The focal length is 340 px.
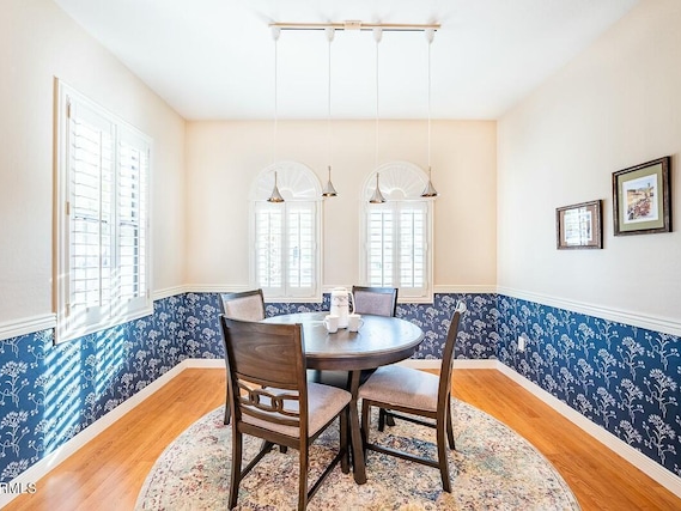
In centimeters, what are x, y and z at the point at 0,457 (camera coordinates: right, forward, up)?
(-178, 174, -106)

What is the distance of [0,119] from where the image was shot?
1.76 m

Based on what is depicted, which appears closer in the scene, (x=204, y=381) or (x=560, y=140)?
(x=560, y=140)

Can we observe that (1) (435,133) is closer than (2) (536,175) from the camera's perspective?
No

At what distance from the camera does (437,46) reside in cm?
261

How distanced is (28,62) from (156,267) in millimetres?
1872

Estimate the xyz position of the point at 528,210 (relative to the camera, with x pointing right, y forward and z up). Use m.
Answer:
(1.88, 3.46, 0.46)

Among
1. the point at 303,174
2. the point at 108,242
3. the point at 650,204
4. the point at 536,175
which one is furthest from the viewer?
the point at 303,174

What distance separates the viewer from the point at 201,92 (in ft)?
10.8

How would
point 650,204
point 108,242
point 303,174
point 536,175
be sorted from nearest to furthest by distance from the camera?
point 650,204 < point 108,242 < point 536,175 < point 303,174

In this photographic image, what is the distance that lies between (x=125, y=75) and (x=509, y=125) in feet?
12.4

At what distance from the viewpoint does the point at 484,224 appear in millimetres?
4023

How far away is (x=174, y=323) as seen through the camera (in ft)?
12.0

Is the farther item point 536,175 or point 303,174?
point 303,174

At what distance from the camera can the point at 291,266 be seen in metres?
3.92

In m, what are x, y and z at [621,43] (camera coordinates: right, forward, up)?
(1.89, 2.34, 1.43)

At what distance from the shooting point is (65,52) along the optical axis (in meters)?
2.20

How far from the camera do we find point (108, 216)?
2614 mm

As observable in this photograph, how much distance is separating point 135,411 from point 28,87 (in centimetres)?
246

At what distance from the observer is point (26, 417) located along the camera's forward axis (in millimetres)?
1894

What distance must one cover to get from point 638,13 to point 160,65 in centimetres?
345

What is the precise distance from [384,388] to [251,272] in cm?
235

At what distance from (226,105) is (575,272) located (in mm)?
3632
